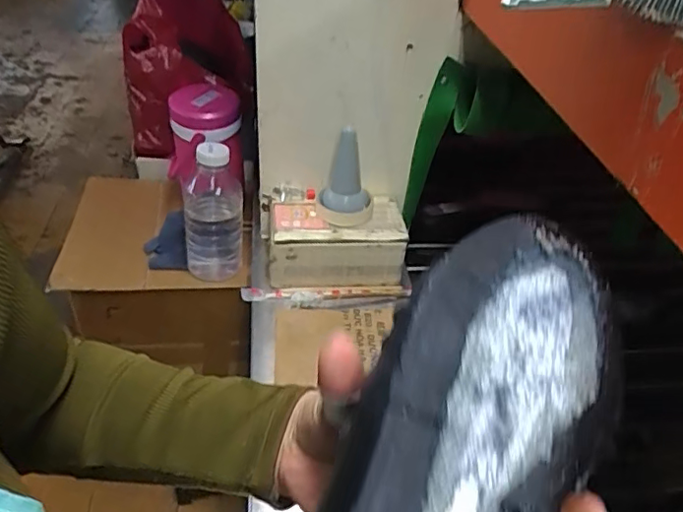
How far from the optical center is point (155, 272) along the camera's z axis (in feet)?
3.228

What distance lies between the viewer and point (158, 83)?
3.495ft

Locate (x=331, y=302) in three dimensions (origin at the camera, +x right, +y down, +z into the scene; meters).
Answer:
(-0.015, 0.066, 0.803)

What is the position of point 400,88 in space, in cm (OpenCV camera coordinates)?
(8.6, -24.7, 83.2)

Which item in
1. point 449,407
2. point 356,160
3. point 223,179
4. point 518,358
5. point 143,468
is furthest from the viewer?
point 223,179

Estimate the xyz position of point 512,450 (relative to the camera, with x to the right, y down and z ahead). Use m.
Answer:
(0.058, 0.066, 0.191)

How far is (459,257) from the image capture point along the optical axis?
0.236 meters

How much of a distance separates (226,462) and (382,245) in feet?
1.752

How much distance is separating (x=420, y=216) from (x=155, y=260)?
1.572 feet

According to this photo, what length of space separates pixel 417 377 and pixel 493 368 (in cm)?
3.2

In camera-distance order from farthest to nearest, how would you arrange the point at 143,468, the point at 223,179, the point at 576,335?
the point at 223,179 > the point at 143,468 > the point at 576,335

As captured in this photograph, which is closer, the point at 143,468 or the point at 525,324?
the point at 525,324

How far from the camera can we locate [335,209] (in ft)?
2.703

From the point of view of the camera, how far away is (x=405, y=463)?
17.7 cm

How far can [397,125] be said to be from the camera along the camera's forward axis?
0.907 metres

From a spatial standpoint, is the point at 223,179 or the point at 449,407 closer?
the point at 449,407

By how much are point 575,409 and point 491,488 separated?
0.185 feet

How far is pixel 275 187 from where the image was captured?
2.835 feet

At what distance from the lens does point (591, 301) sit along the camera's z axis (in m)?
0.263

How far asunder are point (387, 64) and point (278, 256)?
0.306m

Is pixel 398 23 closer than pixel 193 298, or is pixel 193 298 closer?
pixel 398 23

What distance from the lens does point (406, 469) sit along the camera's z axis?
17.6 centimetres

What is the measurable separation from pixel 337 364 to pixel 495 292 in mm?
70
